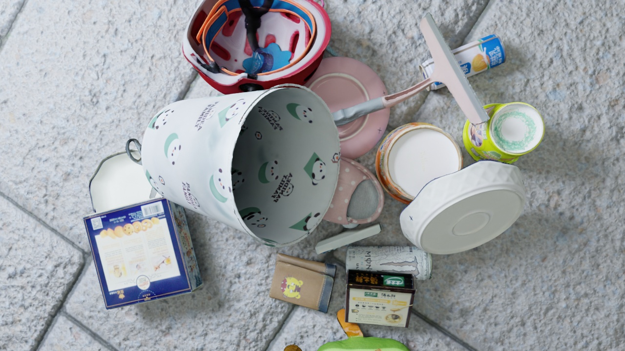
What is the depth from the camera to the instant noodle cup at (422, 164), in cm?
75.3
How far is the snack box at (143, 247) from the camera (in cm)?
82.6
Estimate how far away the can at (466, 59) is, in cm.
76.8
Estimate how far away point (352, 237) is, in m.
0.79
